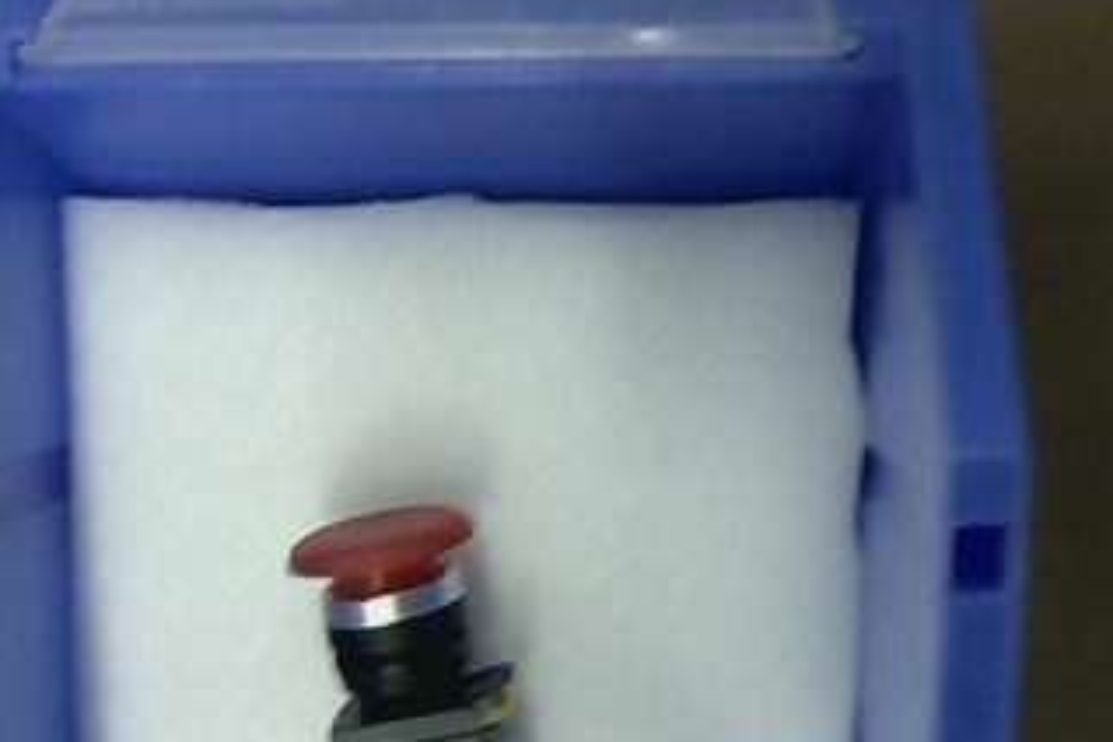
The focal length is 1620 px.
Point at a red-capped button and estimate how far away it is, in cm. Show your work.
Pixel: (393, 551)
Edge pixels: (290, 573), (471, 533)
Size in the image = √((471 - 290)² + (573 - 533)²) = 185 px
Actual size ≈ 3.6 cm
Depth = focal length × actual size / size in the image = 1620 × 3.6 / 185 = 31.5 cm
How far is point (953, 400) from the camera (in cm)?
24.7
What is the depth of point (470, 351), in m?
0.35
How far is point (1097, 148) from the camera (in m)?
0.37
